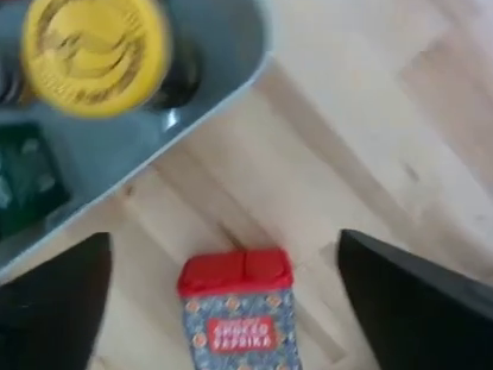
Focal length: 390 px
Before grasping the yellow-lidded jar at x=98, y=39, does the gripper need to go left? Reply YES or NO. YES.
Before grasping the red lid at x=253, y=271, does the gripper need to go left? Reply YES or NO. NO.
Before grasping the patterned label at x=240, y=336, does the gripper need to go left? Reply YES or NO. NO.
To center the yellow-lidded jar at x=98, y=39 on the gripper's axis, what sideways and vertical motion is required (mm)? The gripper should go 43 millimetres left and 56 millimetres up.
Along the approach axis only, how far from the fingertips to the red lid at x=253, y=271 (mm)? 88 millimetres in the pointing direction.
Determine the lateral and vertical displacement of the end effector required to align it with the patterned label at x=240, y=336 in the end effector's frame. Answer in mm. The in-plane displacement from the gripper axis to the patterned label at x=240, y=336 amounts to 14 millimetres right and 98 millimetres down.
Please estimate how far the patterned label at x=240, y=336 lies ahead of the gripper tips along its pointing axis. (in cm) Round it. Looks like 8 centimetres.
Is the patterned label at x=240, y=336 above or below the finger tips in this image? The patterned label at x=240, y=336 appears below the finger tips in the image.
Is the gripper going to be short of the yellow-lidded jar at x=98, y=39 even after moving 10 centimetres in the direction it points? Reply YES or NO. NO.
